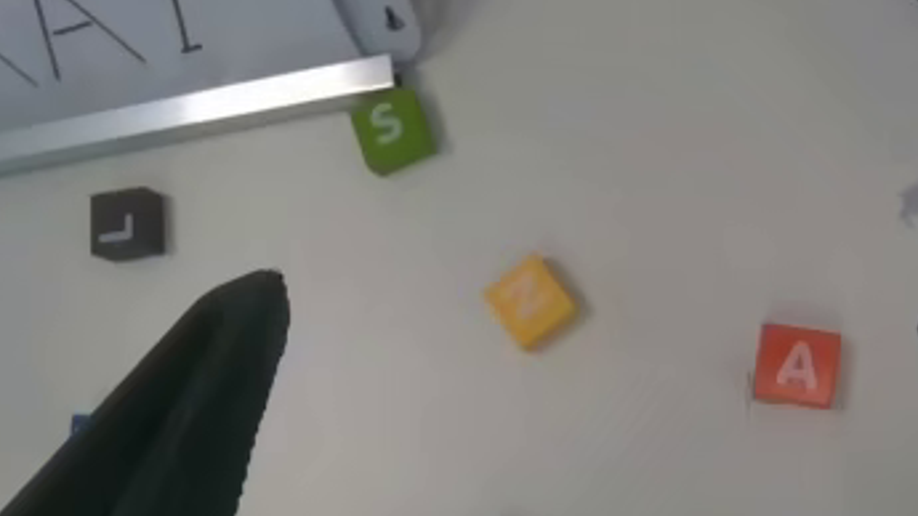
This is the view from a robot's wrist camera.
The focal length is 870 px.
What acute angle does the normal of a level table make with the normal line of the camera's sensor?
20 degrees
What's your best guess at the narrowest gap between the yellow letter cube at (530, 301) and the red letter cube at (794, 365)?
7 cm
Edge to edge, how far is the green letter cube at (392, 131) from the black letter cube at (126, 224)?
10 cm
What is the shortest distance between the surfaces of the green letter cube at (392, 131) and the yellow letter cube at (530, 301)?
7 cm
